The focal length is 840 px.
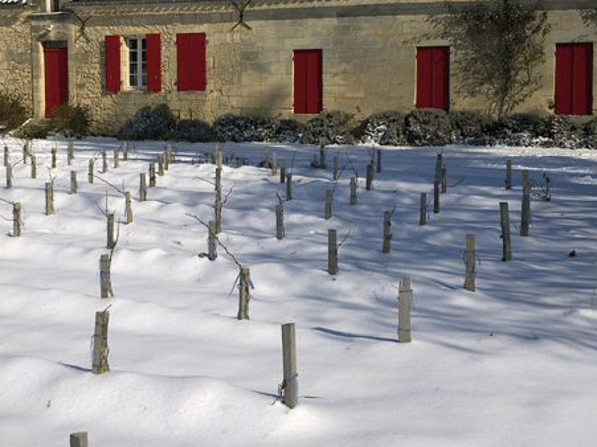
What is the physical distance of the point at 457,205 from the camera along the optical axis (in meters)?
9.71

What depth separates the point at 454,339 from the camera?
5.40 metres

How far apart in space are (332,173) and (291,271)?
5105mm

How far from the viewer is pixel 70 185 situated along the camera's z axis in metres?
10.6

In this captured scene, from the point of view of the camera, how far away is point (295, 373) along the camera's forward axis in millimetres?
4186

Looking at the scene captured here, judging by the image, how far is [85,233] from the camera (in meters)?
8.43

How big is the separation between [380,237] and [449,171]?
14.4ft

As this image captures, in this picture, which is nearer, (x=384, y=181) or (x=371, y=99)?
(x=384, y=181)

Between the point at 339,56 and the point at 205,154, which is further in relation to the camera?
the point at 339,56

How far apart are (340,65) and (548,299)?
1253cm

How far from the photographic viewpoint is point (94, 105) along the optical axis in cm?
2001

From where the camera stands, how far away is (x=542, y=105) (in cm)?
1688

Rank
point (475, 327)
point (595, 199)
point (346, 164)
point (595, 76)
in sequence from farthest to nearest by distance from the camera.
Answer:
point (595, 76)
point (346, 164)
point (595, 199)
point (475, 327)

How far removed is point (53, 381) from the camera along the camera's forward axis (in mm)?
4420

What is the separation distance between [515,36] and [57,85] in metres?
10.9

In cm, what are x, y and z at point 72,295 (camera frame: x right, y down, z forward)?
(-162, 52, 593)

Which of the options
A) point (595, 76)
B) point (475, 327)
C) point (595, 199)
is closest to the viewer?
point (475, 327)

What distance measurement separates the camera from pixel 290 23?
59.9ft

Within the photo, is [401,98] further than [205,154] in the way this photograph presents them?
Yes

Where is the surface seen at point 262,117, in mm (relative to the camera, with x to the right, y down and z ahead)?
(-805, -2398, 18787)

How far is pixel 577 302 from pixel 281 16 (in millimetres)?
13477

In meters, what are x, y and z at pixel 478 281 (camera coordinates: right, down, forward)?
(1.41, 0.45, 6.78)

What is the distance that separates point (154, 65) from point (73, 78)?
88.2 inches
